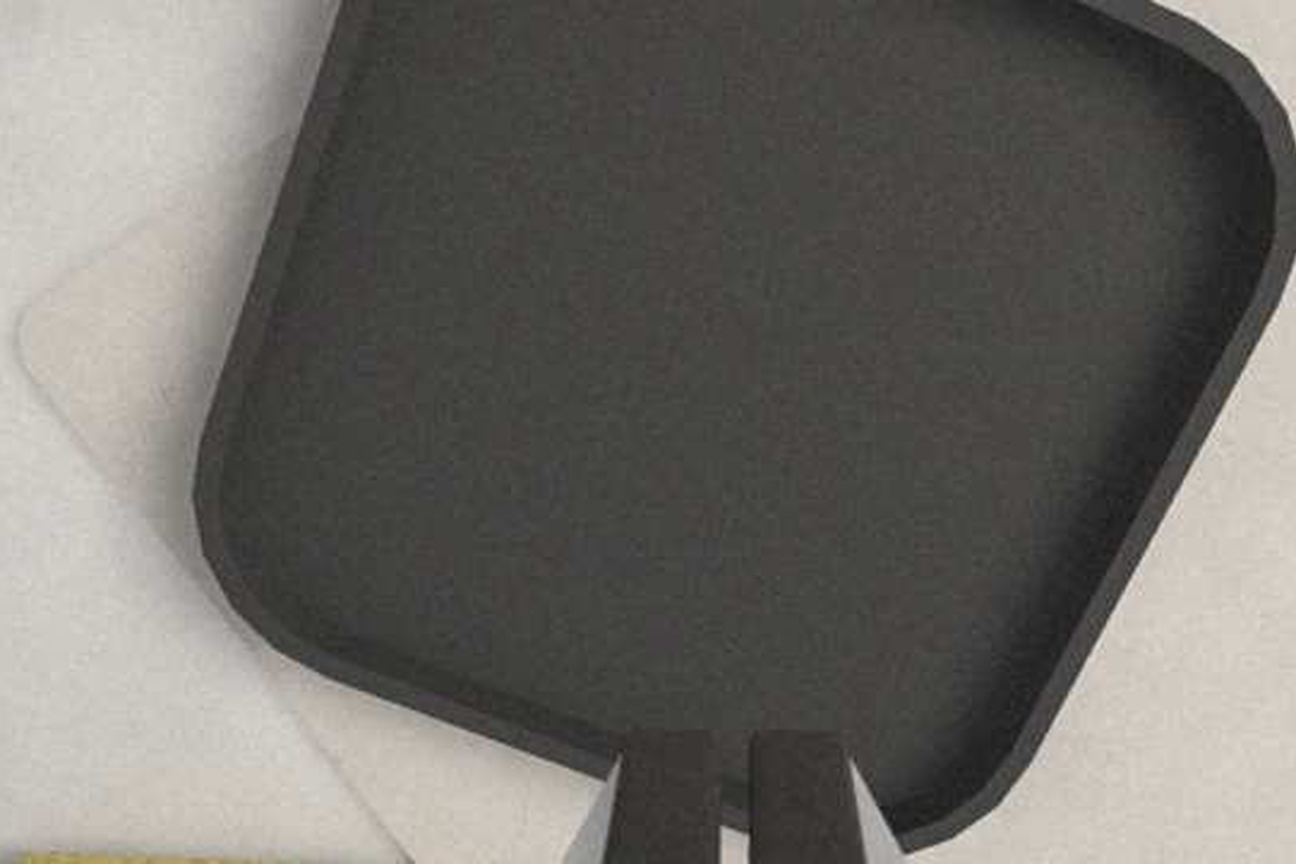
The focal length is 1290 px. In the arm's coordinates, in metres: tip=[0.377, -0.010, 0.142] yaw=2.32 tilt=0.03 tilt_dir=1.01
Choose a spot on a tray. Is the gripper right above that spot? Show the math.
Tray: at (742, 366)
Spot straight below the gripper: (732, 393)
Gap right in the picture ≈ 0.002 m
Gap up in the picture ≈ 0.006 m
Picture right, in the arm's axes = (cos(yaw), sin(yaw)) = (cos(2.32), sin(2.32)) = (-0.681, 0.732)
Picture up, in the arm's axes = (-sin(yaw), cos(yaw)) = (-0.732, -0.681)
Move = gap right · picture right + gap up · picture up = 0.002 · (-0.681, 0.732) + 0.006 · (-0.732, -0.681) = (-0.006, -0.003) m
Goal = tip + move = (0.377, -0.010) + (-0.006, -0.003) = (0.371, -0.013) m
Distance to move = √((-0.006)² + (-0.003)²) = 0.007 m
Lined up (within 0.02 m)? 0.007 < 0.02, so yes
